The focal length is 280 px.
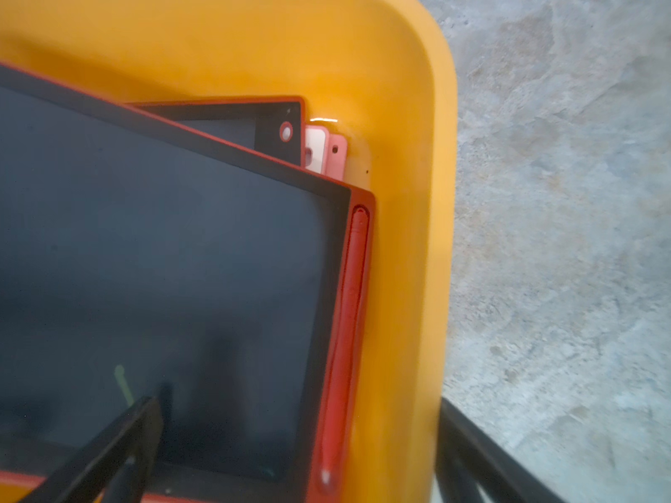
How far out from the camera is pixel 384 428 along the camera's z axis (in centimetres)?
10.7

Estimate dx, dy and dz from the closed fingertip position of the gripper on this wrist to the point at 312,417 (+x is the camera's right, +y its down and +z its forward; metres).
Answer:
(0.002, 0.013, 0.023)

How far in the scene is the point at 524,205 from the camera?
0.561 ft

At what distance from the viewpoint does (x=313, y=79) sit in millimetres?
147

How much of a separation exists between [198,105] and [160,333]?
112 mm

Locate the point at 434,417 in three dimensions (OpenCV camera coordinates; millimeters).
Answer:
(30, 48, 92)

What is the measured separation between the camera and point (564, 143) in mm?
177

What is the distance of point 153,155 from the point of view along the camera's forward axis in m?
0.111

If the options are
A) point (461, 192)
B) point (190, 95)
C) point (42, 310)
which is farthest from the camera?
point (461, 192)

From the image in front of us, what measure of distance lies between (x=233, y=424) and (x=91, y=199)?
0.102m

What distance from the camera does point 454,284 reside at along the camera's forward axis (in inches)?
6.45

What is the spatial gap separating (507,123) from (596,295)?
0.098 metres

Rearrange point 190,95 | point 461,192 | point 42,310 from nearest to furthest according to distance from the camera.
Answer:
point 42,310, point 190,95, point 461,192

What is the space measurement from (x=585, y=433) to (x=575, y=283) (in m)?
0.067

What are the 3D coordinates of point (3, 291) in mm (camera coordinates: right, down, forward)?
(-123, 14, 89)

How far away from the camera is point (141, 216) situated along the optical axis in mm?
108

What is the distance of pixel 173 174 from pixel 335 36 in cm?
9.1

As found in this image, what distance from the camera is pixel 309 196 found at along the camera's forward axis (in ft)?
0.430

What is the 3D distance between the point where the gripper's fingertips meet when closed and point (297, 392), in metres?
0.023

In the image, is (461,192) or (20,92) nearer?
(20,92)

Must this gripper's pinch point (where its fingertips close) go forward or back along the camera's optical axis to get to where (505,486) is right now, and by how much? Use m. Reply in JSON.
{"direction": "back", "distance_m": 0.028}

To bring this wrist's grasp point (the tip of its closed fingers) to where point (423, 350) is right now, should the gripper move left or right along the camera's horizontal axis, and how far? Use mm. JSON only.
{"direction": "right", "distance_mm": 39}

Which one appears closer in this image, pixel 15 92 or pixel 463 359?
pixel 15 92

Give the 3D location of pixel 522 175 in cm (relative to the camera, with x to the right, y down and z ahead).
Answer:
(10.3, -4.0, 17.4)

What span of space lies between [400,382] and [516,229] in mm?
114

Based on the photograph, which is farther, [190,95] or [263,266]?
[190,95]

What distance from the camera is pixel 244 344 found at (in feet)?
0.375
